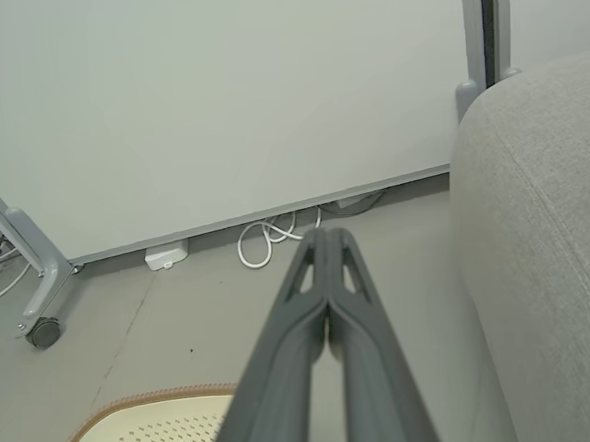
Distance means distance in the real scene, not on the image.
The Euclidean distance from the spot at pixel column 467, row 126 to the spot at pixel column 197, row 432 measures 491 millimeters.
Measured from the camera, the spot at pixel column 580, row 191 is 260 millimeters away.
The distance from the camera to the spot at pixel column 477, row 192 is 381 millimeters.
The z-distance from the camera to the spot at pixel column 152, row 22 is 660 millimeters.
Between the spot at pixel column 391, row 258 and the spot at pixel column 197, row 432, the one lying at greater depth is the spot at pixel column 391, row 258.
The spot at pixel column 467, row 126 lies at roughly 444 millimeters from the camera.
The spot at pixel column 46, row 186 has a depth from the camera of 863 millimeters.
